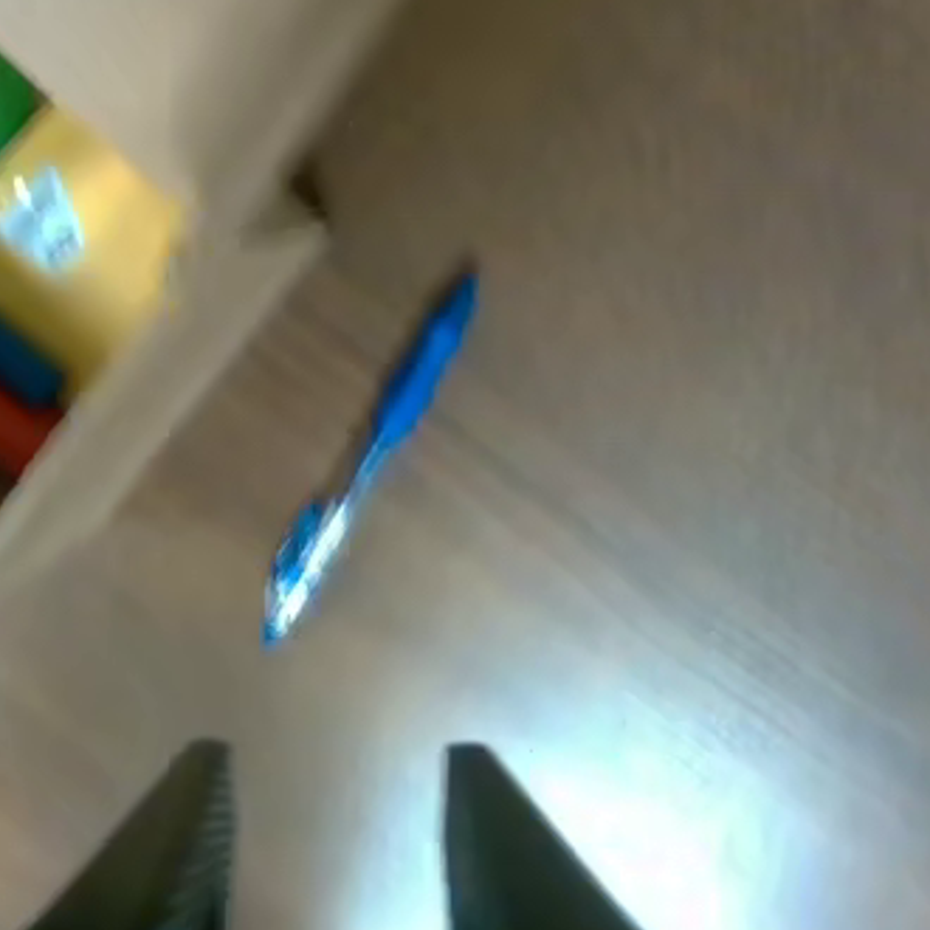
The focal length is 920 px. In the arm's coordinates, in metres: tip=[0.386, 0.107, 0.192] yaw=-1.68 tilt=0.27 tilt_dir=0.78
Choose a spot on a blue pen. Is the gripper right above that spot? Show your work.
Blue pen: pixel (328, 517)
Where the gripper would land: (481, 396)
Offset right in the picture ≈ -0.048 m
Offset up in the picture ≈ -0.041 m
Picture right, in the arm's axes = (cos(yaw), sin(yaw)) = (cos(-1.68), sin(-1.68)) = (-0.109, -0.994)
Picture up, in the arm's axes = (-sin(yaw), cos(yaw)) = (0.994, -0.109)
Move = offset right × picture right + offset up × picture up = -0.048 × (-0.109, -0.994) + (-0.041) × (0.994, -0.109) = (-0.036, 0.052) m
Target = tip + move = (0.386, 0.107) + (-0.036, 0.052) = (0.350, 0.159) m
Distance to move = √((-0.036)² + 0.052²) = 0.063 m
Lined up (within 0.02 m)? 0.063 ≥ 0.02, so no
